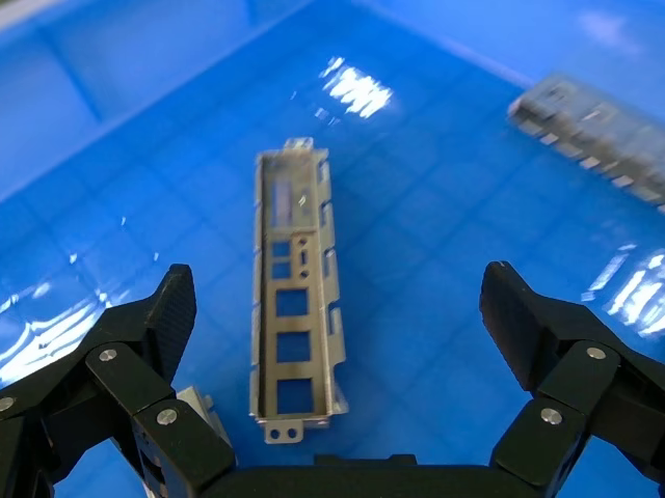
Question: Which sits closer to the camera, the surface at [361, 357] or the surface at [384, 478], in this frame?
A. the surface at [384, 478]
B. the surface at [361, 357]
Answer: A

Question: Does the surface at [306, 383] sit beyond the 0.38 m mark from the camera?
A. No
B. Yes
Answer: A

Question: Tell me the distance from the camera to the surface at [624, 474].
A. 0.075 m
B. 0.311 m
C. 0.193 m
D. 0.120 m
Answer: C

Question: From this vantage point, how far off is the surface at [486, 253]?
A. 0.137 m
B. 0.250 m
Answer: B

Question: Camera-to-surface at [289, 292] range?
A. 0.768 m
B. 0.221 m
C. 1.431 m
D. 0.412 m
Answer: B

Question: Give me the range from the camera to the surface at [479, 346].
A. 0.129 m
B. 0.224 m
Answer: B

